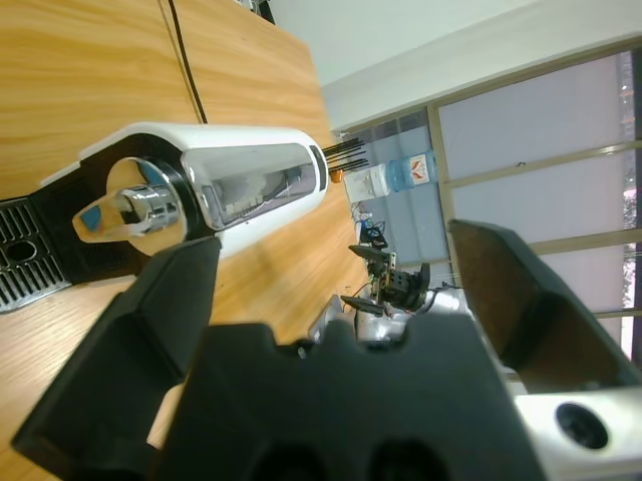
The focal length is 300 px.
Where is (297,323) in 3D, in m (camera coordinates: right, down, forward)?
(-0.067, 0.141, 0.661)

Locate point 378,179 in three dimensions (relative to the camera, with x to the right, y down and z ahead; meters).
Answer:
(0.354, -0.556, 2.067)

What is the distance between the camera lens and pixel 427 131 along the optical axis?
7.104 feet

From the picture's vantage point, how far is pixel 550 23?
161.7cm

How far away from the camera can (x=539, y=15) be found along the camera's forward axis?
63.90 inches

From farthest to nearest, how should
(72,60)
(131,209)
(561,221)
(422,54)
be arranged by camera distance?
(561,221) > (422,54) > (72,60) > (131,209)

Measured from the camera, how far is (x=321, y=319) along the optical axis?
73.6 centimetres

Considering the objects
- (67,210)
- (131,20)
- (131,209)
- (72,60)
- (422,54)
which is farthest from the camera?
(422,54)

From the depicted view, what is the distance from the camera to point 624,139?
5.892ft

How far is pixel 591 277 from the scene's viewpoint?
2.090 m

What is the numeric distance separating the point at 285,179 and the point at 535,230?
241.4 cm

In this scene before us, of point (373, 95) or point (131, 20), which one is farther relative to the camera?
point (373, 95)

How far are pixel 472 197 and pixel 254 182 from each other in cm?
231.3

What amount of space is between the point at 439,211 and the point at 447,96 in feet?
2.618

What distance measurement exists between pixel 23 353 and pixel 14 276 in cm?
7.0

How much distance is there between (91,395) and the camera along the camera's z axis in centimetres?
6.1

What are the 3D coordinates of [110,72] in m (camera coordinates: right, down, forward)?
(-0.258, -0.223, 0.348)

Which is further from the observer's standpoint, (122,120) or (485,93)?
(485,93)

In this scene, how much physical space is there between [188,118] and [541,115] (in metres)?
2.282

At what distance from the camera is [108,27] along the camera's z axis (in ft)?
1.144

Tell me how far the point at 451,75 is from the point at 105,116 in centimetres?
209.6

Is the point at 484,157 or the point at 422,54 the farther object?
the point at 484,157

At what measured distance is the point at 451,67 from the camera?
1.852 m
